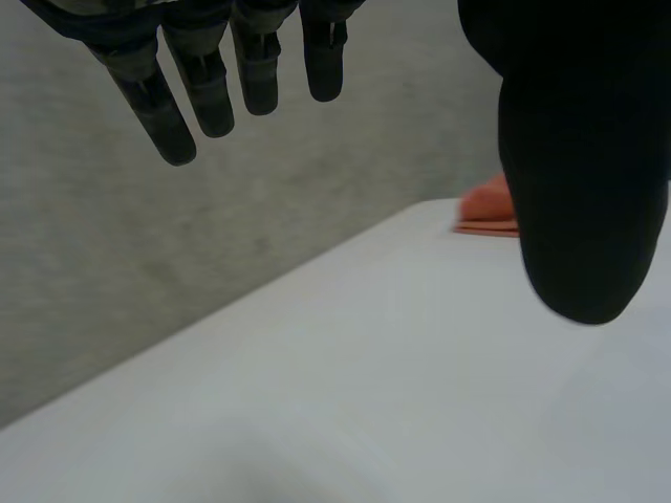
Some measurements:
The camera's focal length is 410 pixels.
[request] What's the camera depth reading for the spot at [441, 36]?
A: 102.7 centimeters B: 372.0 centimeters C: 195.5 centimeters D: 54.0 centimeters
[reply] A
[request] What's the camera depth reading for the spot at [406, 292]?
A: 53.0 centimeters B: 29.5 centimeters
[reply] A
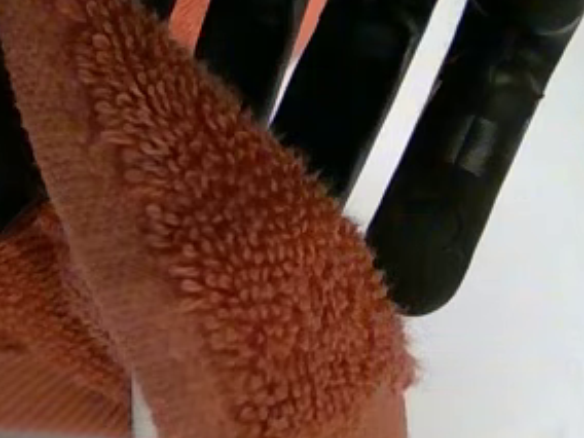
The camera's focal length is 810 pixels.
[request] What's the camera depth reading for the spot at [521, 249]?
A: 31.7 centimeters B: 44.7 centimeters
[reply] A
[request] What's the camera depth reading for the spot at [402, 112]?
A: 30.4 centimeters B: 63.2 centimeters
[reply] A
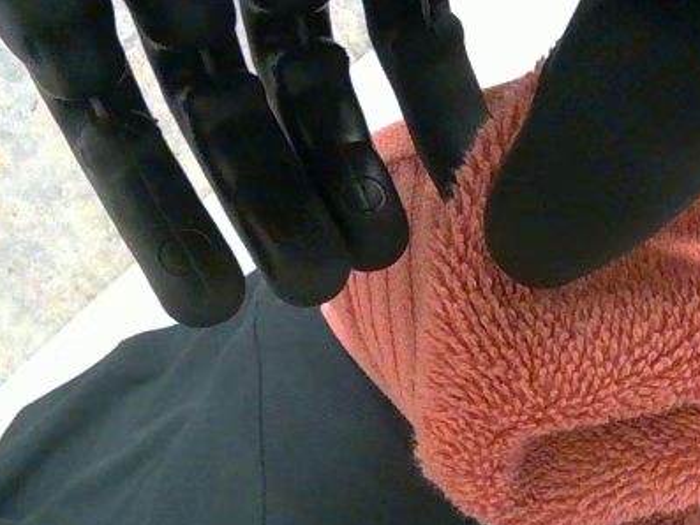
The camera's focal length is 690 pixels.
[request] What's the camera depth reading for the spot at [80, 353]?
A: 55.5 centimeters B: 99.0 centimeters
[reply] A
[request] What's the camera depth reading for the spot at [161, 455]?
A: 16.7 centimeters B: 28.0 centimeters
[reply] B
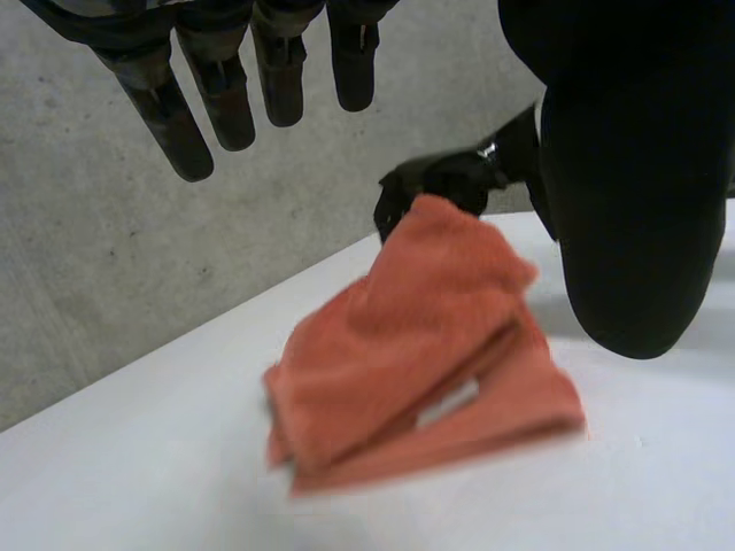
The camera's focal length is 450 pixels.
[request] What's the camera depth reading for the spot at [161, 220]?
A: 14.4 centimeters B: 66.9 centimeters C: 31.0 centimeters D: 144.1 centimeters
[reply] B
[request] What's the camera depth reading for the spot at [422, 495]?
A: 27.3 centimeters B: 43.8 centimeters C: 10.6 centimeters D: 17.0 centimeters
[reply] A
